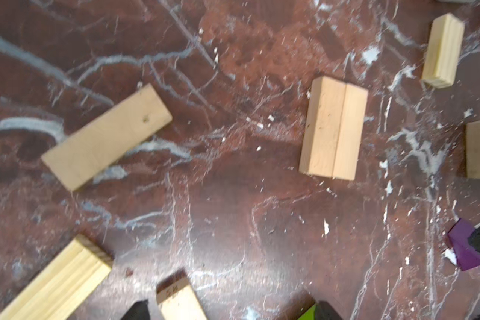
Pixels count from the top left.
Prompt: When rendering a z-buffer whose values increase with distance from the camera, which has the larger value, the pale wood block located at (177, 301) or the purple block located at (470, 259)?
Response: the purple block

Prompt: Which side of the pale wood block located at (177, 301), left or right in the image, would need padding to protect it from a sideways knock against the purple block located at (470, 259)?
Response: right

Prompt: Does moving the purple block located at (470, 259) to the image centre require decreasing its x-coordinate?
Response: yes

